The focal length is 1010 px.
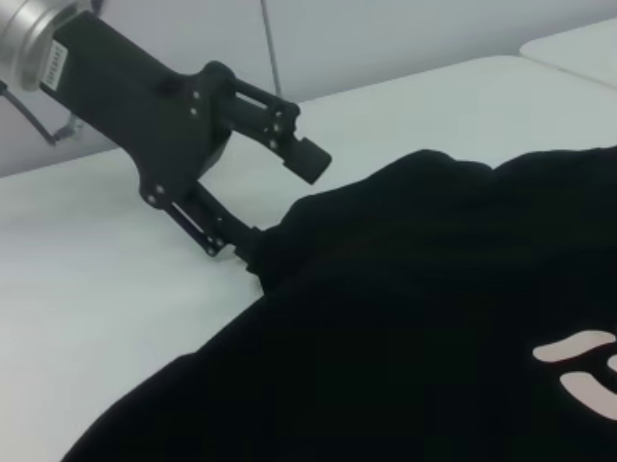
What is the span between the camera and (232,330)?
468 millimetres

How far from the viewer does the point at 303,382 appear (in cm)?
42.6

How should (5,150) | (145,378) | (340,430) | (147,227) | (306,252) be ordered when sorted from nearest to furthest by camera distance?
1. (340,430)
2. (145,378)
3. (306,252)
4. (147,227)
5. (5,150)

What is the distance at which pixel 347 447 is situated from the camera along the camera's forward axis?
383mm

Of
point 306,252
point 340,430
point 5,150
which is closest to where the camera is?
point 340,430

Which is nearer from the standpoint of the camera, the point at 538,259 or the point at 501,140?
the point at 538,259

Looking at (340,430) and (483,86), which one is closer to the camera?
(340,430)

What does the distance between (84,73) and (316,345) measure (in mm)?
178

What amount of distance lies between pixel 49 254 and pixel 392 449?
0.303m

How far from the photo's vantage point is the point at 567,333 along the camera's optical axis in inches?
17.16

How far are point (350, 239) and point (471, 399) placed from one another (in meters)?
0.160

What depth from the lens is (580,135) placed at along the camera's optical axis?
651 mm

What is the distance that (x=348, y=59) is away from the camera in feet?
2.765

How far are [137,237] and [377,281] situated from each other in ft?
0.588

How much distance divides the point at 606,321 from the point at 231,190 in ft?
0.954

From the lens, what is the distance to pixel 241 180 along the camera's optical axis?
26.50 inches

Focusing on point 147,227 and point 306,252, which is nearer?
point 306,252

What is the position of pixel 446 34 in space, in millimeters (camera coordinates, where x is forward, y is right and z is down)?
(864, 118, -168)

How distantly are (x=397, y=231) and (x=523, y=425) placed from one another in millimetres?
180

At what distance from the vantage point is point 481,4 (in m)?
0.865

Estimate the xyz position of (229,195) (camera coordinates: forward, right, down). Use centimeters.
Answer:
(65.1, -5.1, -2.3)

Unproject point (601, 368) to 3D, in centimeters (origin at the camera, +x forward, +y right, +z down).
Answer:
(40.9, 11.7, 5.5)

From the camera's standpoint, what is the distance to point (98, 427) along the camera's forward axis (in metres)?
0.415
